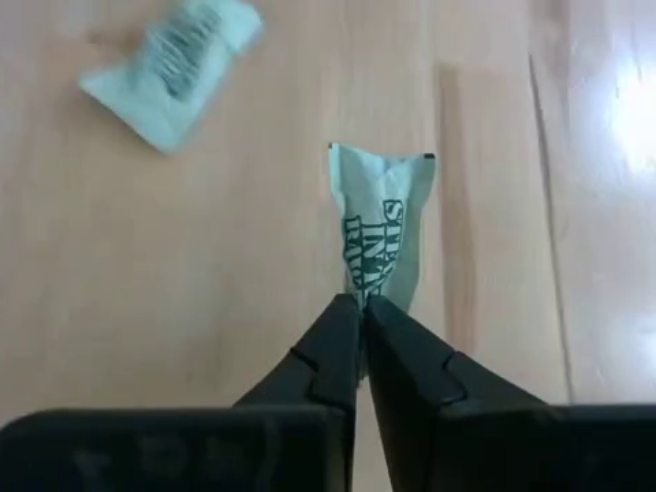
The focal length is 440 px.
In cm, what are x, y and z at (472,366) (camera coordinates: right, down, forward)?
(2.2, 1.9, 6.9)

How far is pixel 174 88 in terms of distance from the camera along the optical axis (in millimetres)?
137

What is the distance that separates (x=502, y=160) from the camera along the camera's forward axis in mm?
166

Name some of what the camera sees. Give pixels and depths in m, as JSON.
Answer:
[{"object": "table", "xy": [59, 246], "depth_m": 0.124}]

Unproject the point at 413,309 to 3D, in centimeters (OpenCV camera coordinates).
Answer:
(2.7, 2.0, 14.4)

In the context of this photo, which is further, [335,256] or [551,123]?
[551,123]

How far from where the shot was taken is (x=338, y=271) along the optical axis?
5.56 inches

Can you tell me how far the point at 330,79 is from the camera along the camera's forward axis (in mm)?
157

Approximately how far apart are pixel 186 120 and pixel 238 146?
0.02 m

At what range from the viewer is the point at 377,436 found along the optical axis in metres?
0.13

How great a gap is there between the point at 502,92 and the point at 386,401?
0.459 ft

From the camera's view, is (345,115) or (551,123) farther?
(551,123)

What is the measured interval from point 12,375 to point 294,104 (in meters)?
0.11

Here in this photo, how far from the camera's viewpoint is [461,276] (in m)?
0.15

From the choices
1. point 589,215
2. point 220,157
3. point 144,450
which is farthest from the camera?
point 589,215

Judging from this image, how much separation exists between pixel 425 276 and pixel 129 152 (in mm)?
101

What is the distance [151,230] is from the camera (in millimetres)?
131

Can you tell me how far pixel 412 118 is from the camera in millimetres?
161
